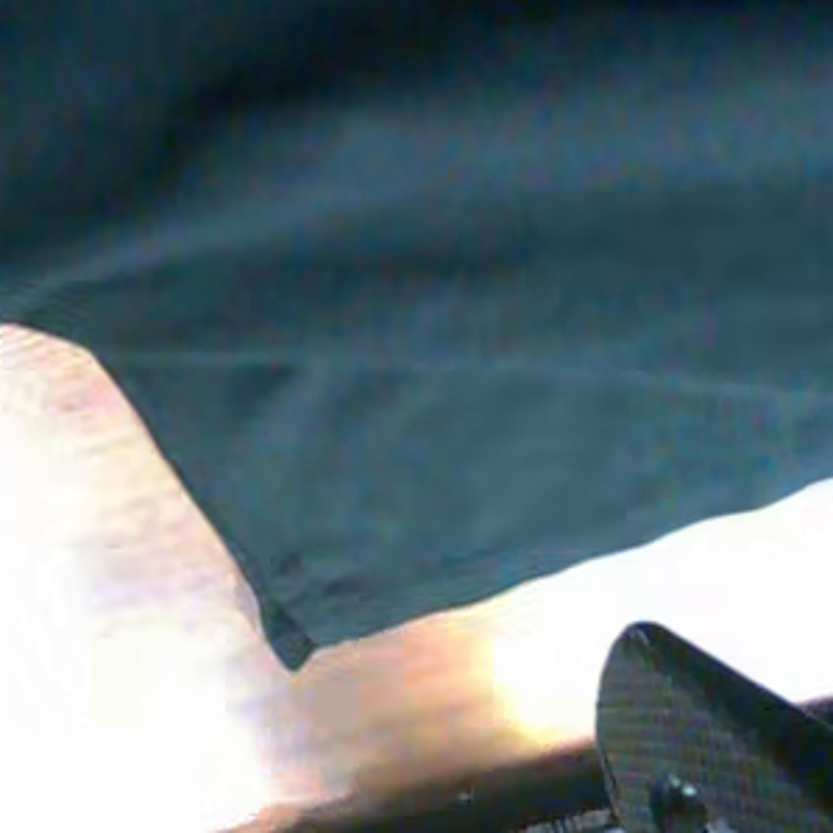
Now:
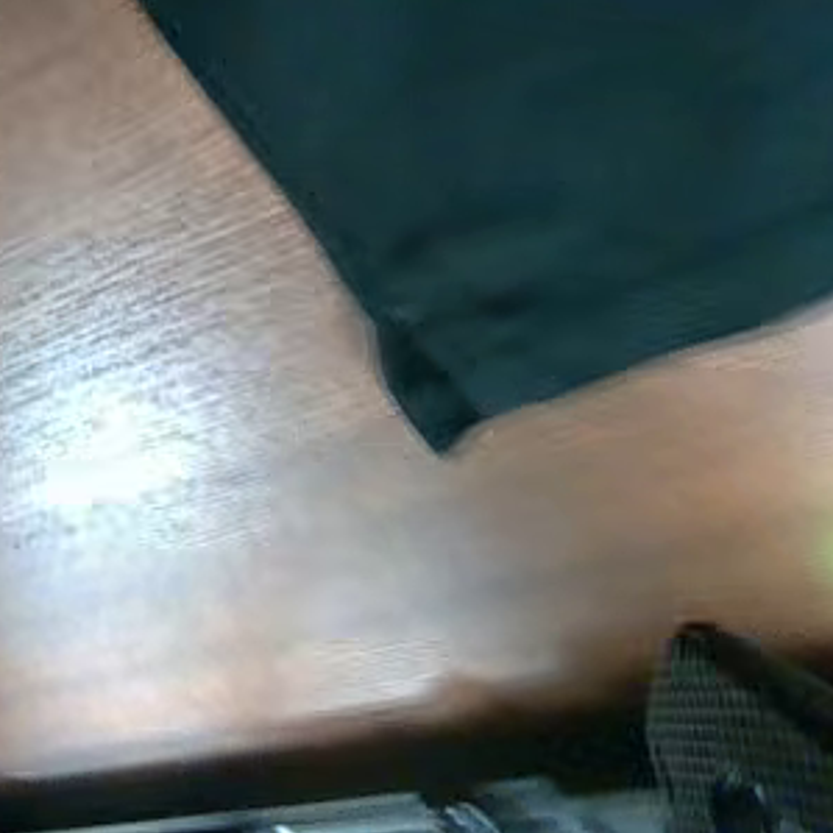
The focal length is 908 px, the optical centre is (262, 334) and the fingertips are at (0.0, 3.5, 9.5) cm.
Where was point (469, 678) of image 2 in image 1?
[285, 805]
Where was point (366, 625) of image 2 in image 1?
[217, 773]
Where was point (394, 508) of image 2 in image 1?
[248, 700]
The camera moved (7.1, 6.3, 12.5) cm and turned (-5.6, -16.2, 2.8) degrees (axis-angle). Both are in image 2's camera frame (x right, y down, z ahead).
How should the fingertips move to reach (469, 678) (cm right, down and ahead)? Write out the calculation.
Match in image 1: (285, 805)
Lens distortion: small
With the camera's turn undone = (285, 805) rotated by (5.6, 16.2, -2.8) degrees = (565, 710)
Shift in x = 565 - 469 = 96 px
Pixels from centre = 565 - 262 = 303 px
Depth = (focal length × move right - pixels from centre × move ahead) / shift = (908 × 7.1 - 303 × 12.5) / 96 = (6446.8 - 3787.5) / 96 = 2659.3 / 96 = 27.7 cm
Right of the camera = (x - centre x) × depth / focal length = (469 - 262) × 27.7 / 908 = 6.3 cm
Down from the camera = (y - centre y) × depth / focal length = (678 - 334) × 27.7 / 908 = 10.5 cm
From the fingertips = (right, down, depth) - fingertips = (6.3, 10.5, 27.7) - (0.0, 3.5, 9.5) = (6.3, 7.0, 18.2) cm
Between the fingers? no
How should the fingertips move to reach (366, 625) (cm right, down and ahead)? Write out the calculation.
Match in image 1: (217, 773)
Lens distortion: small
With the camera's turn undone = (217, 773) rotated by (5.6, 16.2, -2.8) degrees = (494, 674)
Shift in x = 494 - 366 = 128 px
Pixels from centre = 494 - 262 = 232 px
Depth = (focal length × move right - pixels from centre × move ahead) / shift = (908 × 7.1 - 232 × 12.5) / 128 = (6446.8 - 2900) / 128 = 3546.8 / 128 = 27.7 cm
Right of the camera = (x - centre x) × depth / focal length = (366 - 262) × 27.7 / 908 = 3.2 cm
Down from the camera = (y - centre y) × depth / focal length = (625 - 334) × 27.7 / 908 = 8.9 cm
From the fingertips = (right, down, depth) - fingertips = (3.2, 8.9, 27.7) - (0.0, 3.5, 9.5) = (3.2, 5.4, 18.2) cm
Between the fingers? no
